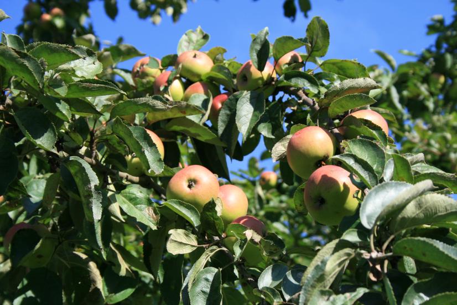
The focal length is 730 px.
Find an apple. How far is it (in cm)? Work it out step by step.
Location: (330, 195)
Edge pixels: (330, 165), (331, 225)
Size in the image = √((331 − 330)² + (225 − 165)²) = 60 px
Physical size ≈ 6.4 cm
Depth = focal length × physical size ÷ size in the image = 730 × 6.4 ÷ 60 = 77.9 cm
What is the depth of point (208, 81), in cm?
108.8
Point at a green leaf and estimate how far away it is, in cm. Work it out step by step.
Location: (154, 109)
Edge pixels: (112, 108), (203, 111)
Size in the image = √((203 − 112)² + (111 − 108)²) = 91 px
Physical size ≈ 10.9 cm
Depth = focal length × physical size ÷ size in the image = 730 × 10.9 ÷ 91 = 87.4 cm
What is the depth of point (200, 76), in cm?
108.5
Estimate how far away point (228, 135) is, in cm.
97.7
